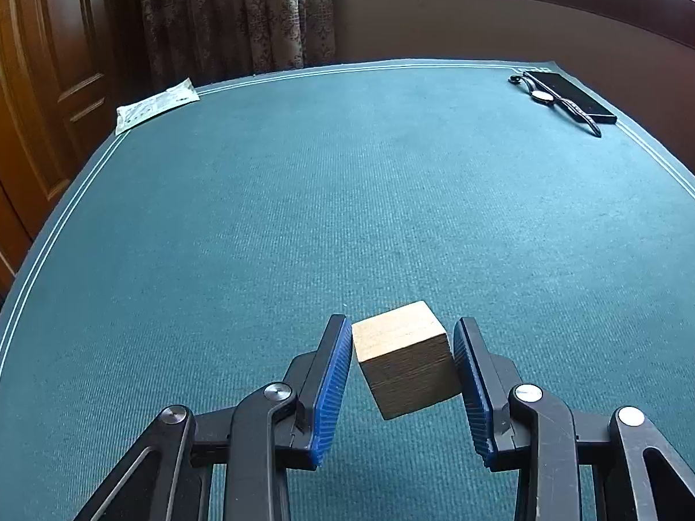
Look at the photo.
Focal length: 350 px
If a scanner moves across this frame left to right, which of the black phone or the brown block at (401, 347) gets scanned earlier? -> The brown block.
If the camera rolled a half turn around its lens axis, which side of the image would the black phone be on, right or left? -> Left.
